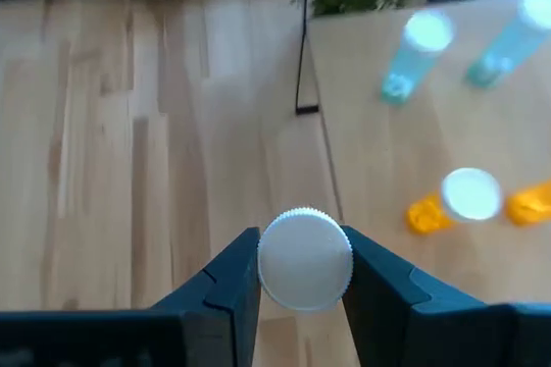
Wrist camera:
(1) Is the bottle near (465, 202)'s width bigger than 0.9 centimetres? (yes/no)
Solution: Yes.
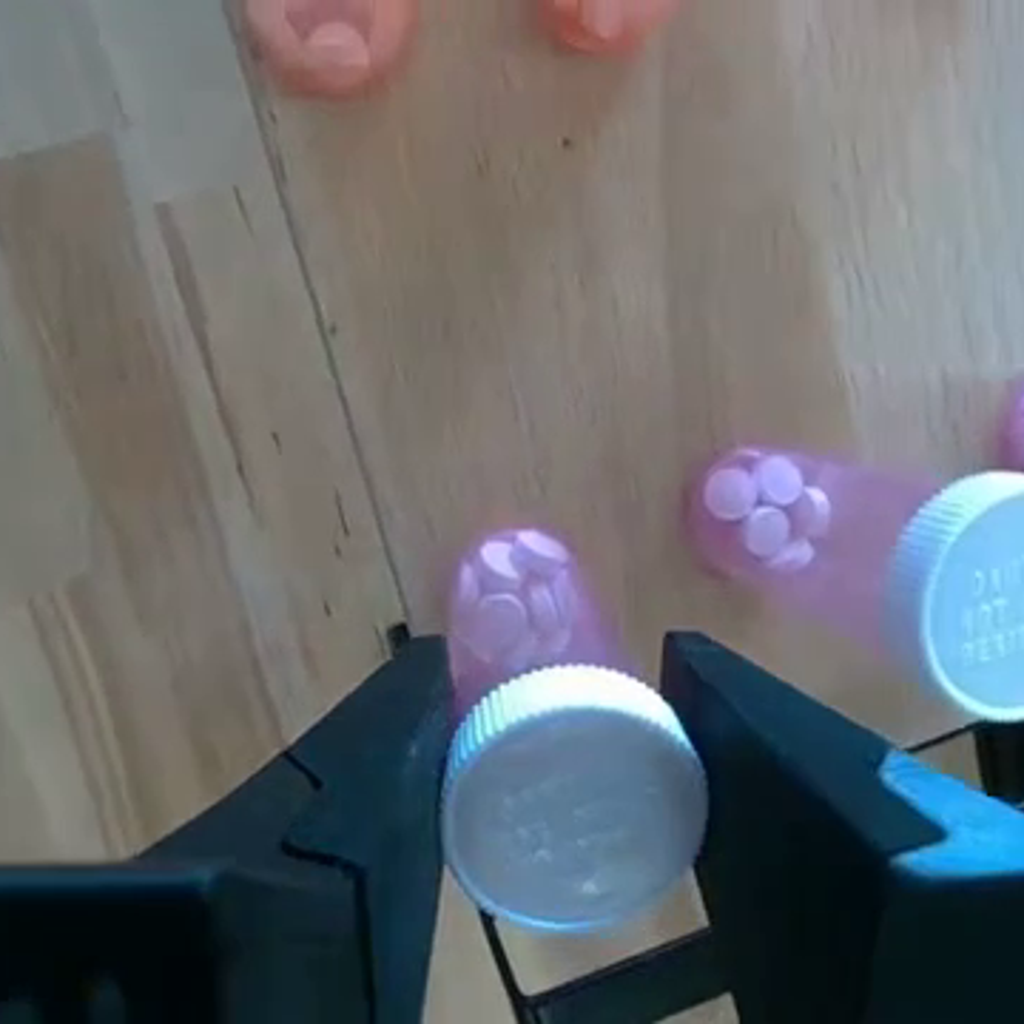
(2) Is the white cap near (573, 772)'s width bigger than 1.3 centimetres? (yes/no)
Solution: Yes.
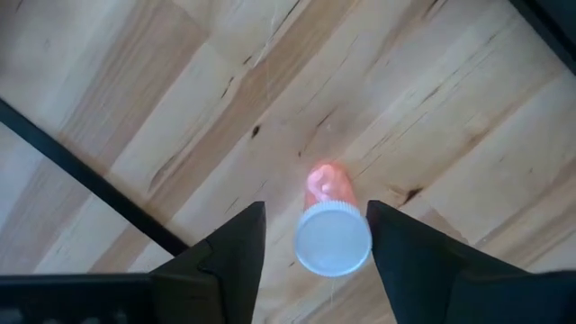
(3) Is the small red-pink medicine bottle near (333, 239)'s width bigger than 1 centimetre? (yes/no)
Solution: Yes.
